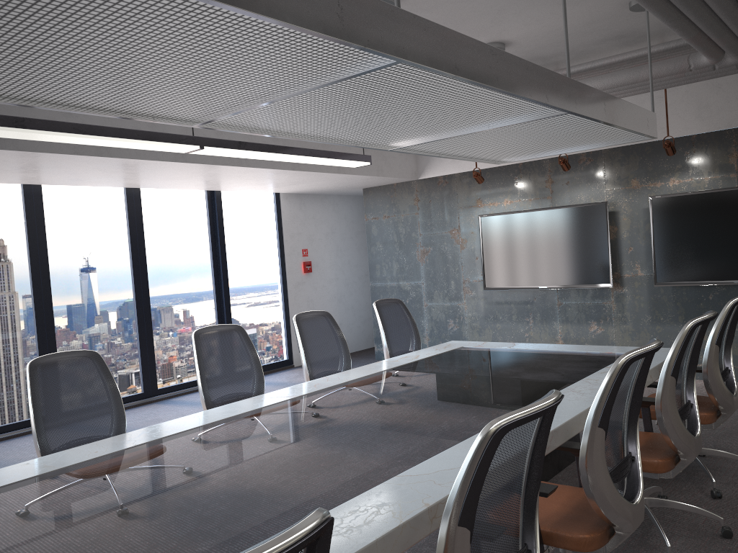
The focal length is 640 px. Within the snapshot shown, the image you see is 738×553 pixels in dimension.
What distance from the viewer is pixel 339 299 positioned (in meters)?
10.2

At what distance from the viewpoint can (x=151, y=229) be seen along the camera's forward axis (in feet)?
25.5

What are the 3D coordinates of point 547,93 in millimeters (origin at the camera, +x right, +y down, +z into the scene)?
(949, -972, 3399)

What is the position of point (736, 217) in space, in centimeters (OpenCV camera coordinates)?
(359, -57, 623)

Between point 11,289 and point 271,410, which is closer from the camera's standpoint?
point 271,410

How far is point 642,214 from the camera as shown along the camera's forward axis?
22.7 feet

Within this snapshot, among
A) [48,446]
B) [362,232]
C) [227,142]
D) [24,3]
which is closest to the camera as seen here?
[24,3]

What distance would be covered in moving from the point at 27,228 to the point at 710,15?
637 cm

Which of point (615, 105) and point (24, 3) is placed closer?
point (24, 3)

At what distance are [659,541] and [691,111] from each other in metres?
4.83

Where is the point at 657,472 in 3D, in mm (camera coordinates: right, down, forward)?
(1404, 955, 3109)

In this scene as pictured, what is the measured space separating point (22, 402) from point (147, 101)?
5016mm

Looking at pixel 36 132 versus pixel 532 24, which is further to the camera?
pixel 532 24

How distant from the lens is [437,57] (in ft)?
8.50

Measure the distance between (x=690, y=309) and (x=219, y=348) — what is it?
16.4ft

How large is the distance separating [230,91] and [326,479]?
1652 mm

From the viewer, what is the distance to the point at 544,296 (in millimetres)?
7703

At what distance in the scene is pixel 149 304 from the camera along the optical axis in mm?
7715

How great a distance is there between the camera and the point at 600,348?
4715 mm

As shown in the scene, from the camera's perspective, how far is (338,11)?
214cm

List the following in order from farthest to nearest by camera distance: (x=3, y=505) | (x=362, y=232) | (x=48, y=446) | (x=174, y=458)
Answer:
1. (x=362, y=232)
2. (x=48, y=446)
3. (x=174, y=458)
4. (x=3, y=505)

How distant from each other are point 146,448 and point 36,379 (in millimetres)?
799

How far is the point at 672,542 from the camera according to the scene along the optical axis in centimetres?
323
